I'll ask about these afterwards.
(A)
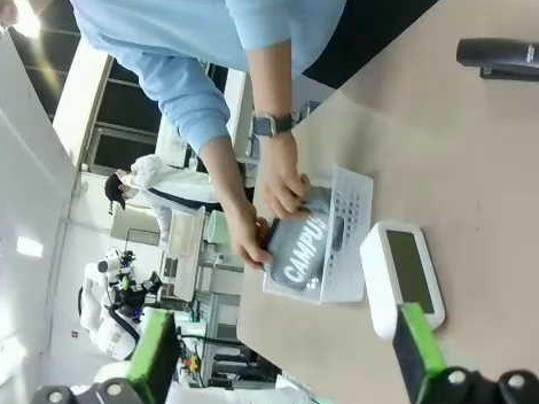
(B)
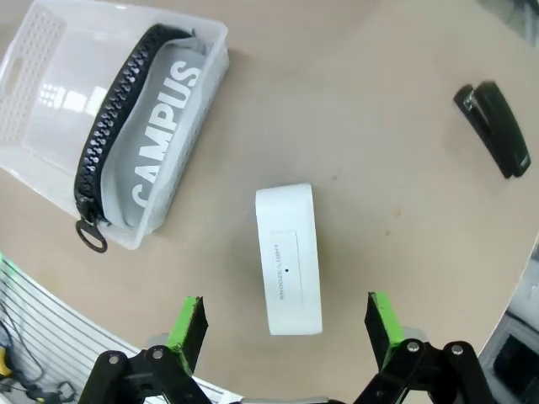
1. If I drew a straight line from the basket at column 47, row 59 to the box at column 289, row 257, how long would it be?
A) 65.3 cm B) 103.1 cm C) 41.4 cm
C
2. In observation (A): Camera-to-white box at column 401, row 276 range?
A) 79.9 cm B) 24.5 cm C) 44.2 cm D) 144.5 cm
C
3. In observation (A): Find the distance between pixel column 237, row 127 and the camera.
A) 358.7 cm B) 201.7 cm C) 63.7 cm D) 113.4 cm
B
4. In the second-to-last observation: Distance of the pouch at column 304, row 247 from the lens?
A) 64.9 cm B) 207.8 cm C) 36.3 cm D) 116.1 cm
A
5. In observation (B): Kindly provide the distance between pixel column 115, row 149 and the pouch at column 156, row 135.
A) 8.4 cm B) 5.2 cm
B
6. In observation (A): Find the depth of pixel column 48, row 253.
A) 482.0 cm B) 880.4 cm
A
